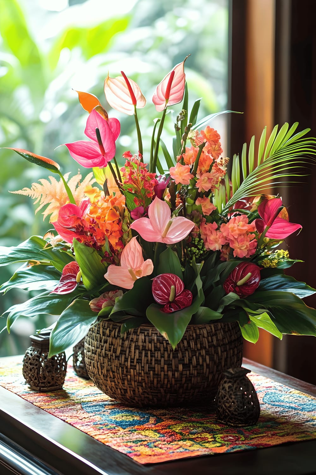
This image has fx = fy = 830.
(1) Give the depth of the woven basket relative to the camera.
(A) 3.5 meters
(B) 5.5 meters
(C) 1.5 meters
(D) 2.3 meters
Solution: C
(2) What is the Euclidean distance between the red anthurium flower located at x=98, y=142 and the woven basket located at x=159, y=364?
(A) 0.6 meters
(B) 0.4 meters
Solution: B
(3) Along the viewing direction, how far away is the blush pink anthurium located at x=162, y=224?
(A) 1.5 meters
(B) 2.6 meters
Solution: A
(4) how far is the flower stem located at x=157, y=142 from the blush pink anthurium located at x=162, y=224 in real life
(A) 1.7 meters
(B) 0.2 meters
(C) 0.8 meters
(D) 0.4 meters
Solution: B
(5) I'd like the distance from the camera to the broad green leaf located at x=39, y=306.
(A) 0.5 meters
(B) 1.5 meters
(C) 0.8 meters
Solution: B
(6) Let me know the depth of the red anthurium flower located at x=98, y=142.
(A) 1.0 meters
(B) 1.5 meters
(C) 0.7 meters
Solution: B
